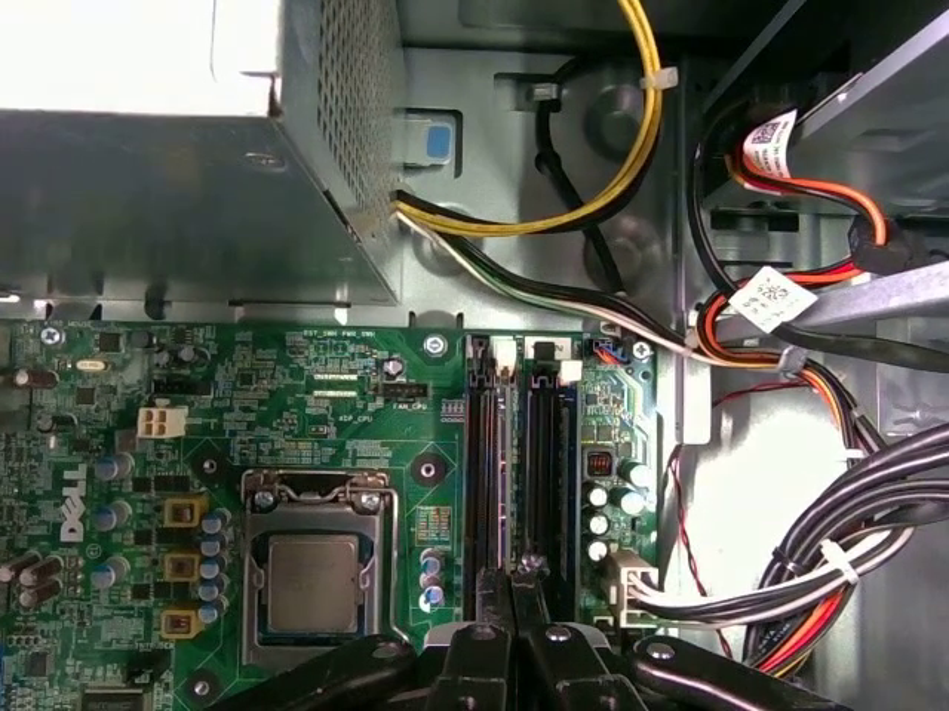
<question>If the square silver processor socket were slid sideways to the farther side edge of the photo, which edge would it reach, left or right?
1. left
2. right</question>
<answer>2</answer>
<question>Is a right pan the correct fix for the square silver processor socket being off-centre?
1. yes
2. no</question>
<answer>2</answer>
